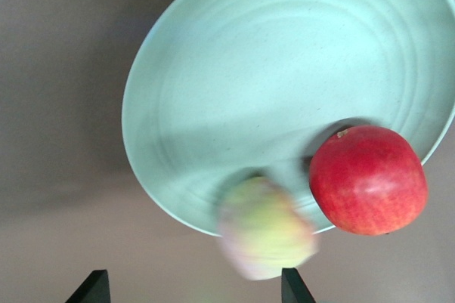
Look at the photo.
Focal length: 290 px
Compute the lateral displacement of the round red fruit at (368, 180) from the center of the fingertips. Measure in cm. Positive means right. 11.0
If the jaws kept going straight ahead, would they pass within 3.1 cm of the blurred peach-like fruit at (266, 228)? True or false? False.
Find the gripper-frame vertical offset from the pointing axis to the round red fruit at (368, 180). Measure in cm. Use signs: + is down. -4.9
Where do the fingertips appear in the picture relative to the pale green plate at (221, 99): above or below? Below.
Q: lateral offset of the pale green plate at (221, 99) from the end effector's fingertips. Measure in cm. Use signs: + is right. 1.6
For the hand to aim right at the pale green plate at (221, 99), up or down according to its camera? up
